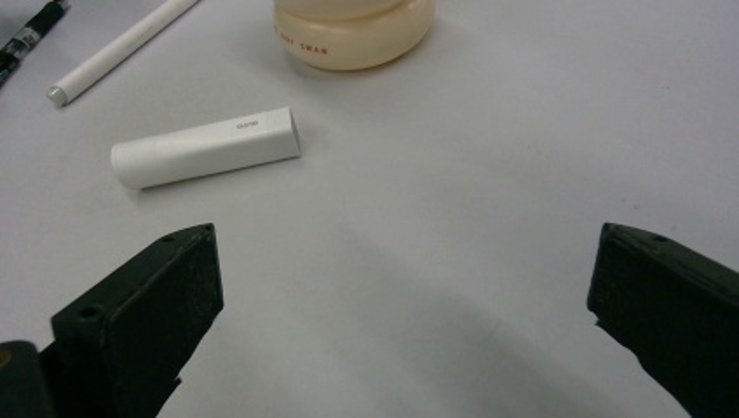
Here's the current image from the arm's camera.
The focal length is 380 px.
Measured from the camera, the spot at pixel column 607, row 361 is 12.7 centimeters away.
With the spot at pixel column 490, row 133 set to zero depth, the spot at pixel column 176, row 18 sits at 11.1 centimeters.
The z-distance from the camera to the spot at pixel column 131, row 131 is 22.6 centimeters.
